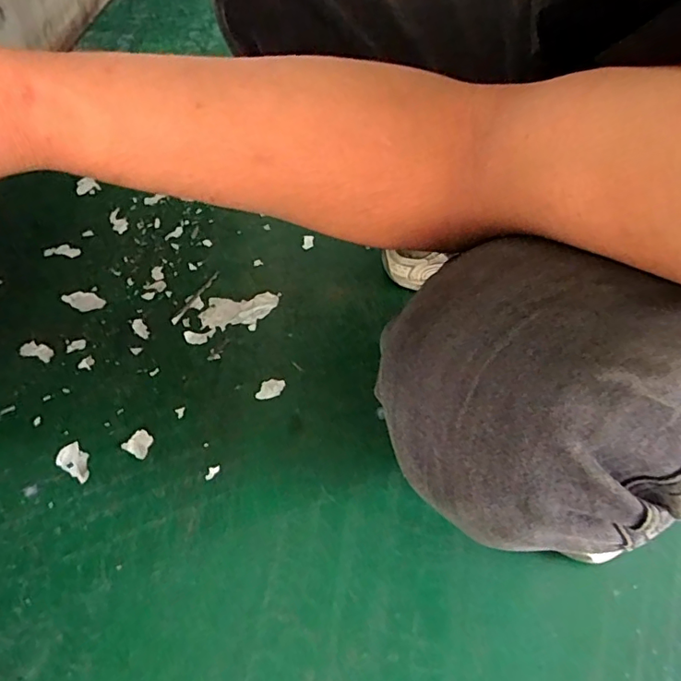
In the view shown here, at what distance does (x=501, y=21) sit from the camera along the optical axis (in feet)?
1.347

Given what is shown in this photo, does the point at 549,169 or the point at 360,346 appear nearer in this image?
the point at 549,169

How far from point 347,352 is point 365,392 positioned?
0.197 ft

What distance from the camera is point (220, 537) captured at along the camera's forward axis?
55.7 cm

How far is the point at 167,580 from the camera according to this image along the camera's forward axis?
0.533 m

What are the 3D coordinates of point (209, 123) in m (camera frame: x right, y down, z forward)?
(-0.061, -0.100, 0.240)

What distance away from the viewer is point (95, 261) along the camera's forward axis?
734 millimetres

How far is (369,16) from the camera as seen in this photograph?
1.289 feet

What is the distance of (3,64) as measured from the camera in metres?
0.212

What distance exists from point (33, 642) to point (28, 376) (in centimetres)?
30.1

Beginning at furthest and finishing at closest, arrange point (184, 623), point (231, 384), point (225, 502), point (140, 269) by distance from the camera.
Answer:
point (140, 269) > point (231, 384) > point (225, 502) > point (184, 623)

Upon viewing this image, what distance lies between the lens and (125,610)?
1.702 ft

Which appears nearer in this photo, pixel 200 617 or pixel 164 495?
pixel 200 617

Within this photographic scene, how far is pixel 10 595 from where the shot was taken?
0.526 meters

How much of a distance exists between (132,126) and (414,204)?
14.1cm

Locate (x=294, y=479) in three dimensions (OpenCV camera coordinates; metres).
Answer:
(-0.052, 0.158, 0.592)

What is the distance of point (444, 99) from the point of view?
0.278 meters

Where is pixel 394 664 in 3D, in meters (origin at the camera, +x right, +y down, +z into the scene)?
(0.052, 0.312, 0.501)

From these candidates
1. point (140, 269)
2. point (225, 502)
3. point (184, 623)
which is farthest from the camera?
point (140, 269)

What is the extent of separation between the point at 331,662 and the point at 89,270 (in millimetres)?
578

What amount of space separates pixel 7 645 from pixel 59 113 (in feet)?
1.725

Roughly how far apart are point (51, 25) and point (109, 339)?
1.185 feet
